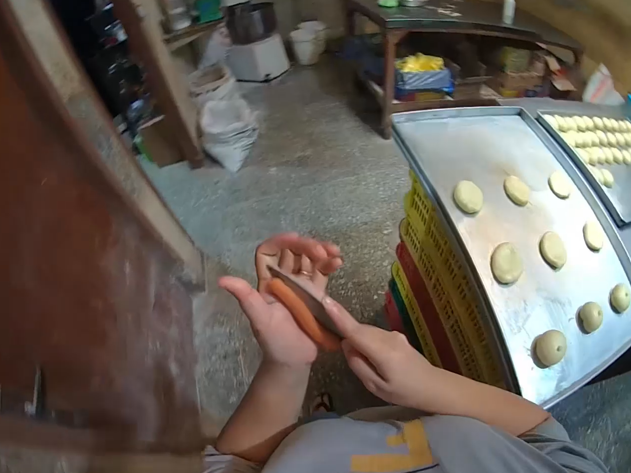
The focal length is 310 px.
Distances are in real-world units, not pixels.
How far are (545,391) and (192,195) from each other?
2.152 meters

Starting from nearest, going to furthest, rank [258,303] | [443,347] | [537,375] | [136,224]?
1. [258,303]
2. [537,375]
3. [443,347]
4. [136,224]

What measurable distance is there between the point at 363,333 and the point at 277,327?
7.4 cm

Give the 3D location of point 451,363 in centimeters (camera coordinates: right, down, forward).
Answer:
(36.2, 32.9, 70.1)

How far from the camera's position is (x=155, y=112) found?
2019 mm

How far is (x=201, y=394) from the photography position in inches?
50.34

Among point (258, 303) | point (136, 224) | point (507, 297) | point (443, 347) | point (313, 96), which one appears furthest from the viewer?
point (313, 96)

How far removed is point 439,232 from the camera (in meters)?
0.642

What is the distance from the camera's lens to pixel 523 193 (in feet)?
1.823

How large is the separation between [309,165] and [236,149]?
1.717 feet

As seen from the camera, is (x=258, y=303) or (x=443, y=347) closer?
(x=258, y=303)

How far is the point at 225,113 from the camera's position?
80.58 inches

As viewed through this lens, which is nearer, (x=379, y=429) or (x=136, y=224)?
(x=379, y=429)

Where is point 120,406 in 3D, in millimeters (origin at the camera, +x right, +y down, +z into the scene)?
(-599, 516, 695)

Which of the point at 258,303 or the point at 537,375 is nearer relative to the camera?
the point at 258,303

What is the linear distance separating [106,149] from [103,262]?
0.425 m

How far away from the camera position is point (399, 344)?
0.255 meters

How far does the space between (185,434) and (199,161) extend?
179.6cm

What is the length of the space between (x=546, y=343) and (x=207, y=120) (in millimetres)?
2166

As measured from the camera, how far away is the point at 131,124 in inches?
84.45

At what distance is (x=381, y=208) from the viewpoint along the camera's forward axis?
5.765 ft

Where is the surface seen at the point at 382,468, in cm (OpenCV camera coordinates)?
(5.9, 19.4, 19.9)

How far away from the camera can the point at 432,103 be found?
7.271 ft
